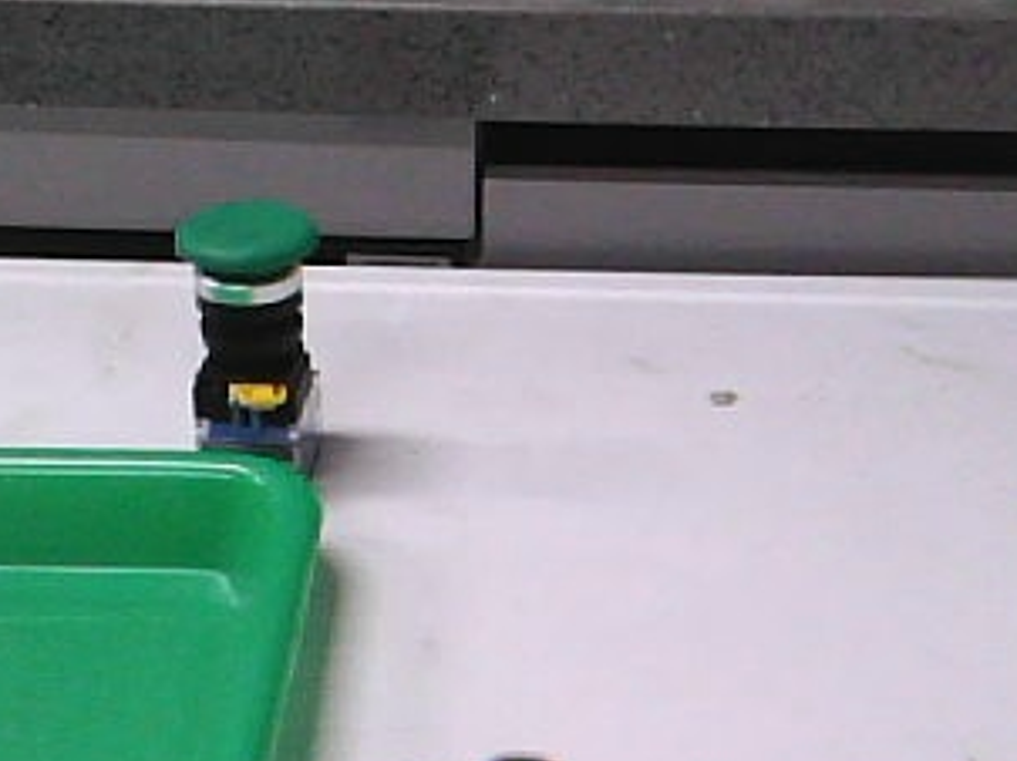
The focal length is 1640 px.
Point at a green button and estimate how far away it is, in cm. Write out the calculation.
Location: (240, 237)
Endpoints: (176, 239), (314, 239)
Size in pixels = 314 − 176 = 138 px
Actual size ≈ 3.6 cm
Depth = focal length × actual size ÷ size in pixels = 1640 × 3.6 ÷ 138 = 42.8 cm
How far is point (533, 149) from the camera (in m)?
0.586
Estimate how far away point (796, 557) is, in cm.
44.3
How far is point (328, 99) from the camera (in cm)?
56.7
